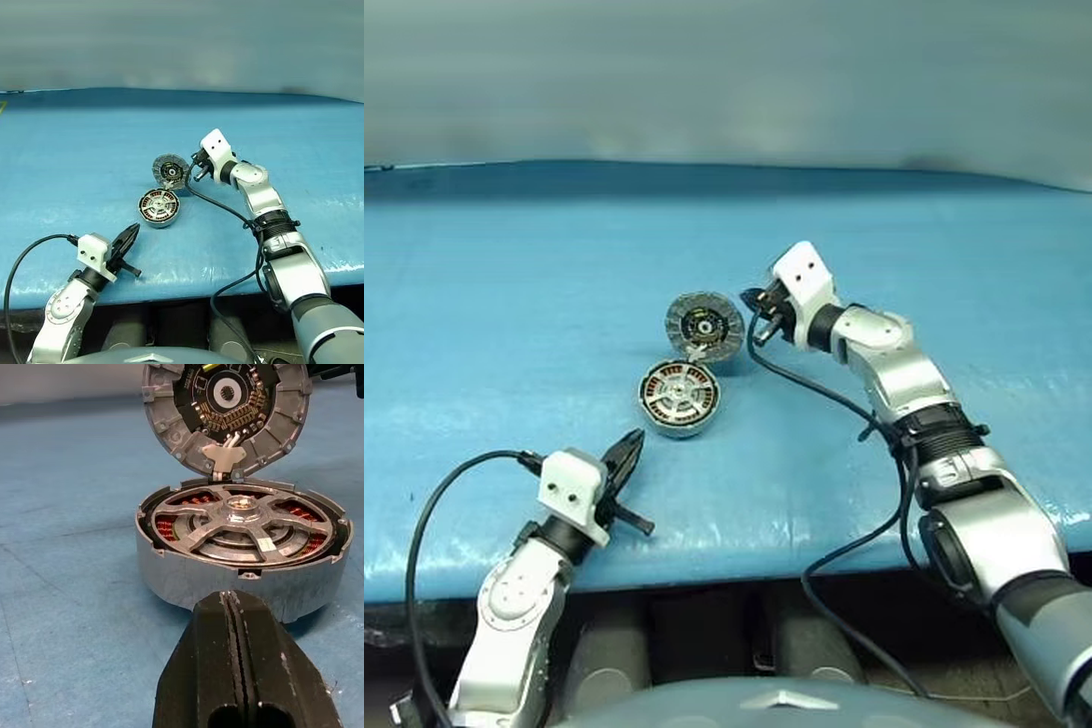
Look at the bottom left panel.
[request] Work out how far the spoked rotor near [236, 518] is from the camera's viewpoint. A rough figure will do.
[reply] 154 mm
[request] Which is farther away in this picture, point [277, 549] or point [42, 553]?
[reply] point [42, 553]
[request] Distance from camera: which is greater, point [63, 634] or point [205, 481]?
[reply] point [205, 481]
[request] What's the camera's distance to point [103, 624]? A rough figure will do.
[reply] 151 mm
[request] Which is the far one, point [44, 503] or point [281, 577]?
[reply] point [44, 503]
